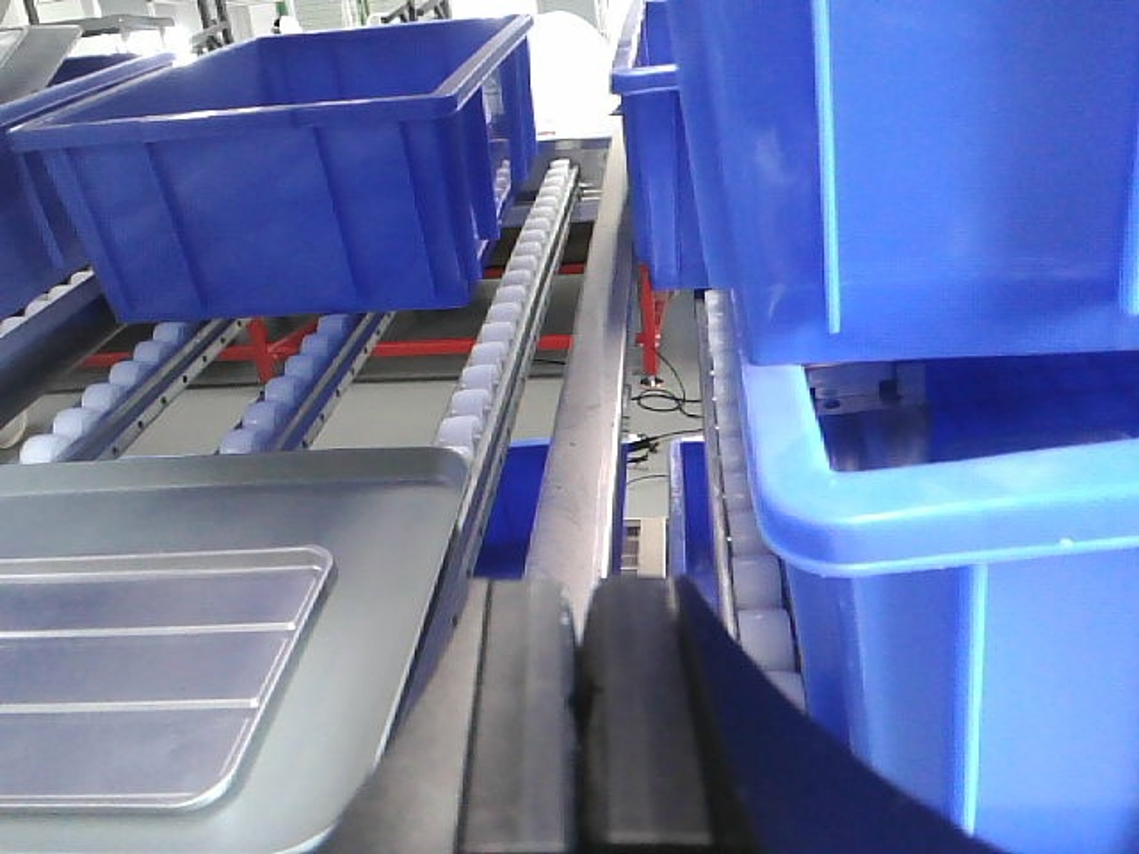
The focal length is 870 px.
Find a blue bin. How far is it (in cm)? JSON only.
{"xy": [323, 169], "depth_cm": 65.6}
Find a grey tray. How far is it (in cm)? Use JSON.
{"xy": [381, 507], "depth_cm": 44.9}
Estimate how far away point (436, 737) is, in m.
0.080
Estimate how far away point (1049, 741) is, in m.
0.224
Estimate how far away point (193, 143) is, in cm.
66.0
